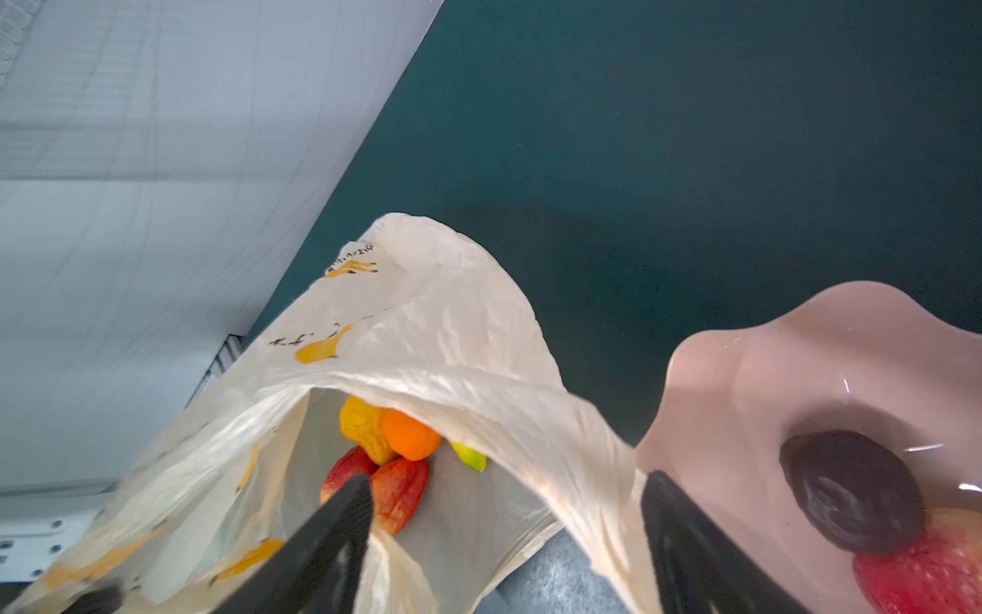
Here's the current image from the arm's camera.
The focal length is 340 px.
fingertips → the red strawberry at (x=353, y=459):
350 mm.
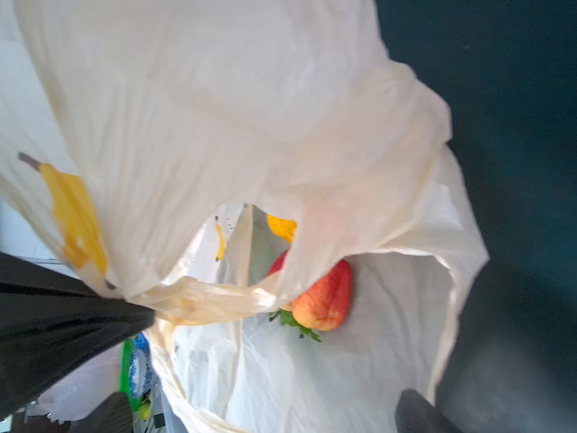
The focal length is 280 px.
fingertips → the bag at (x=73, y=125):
114 mm.
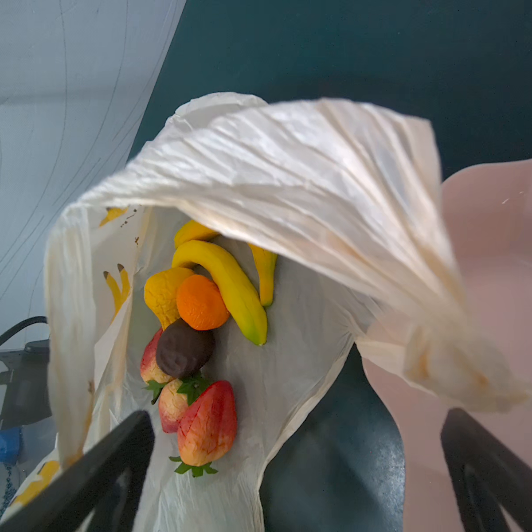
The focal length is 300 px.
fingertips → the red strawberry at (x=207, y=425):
206 mm.
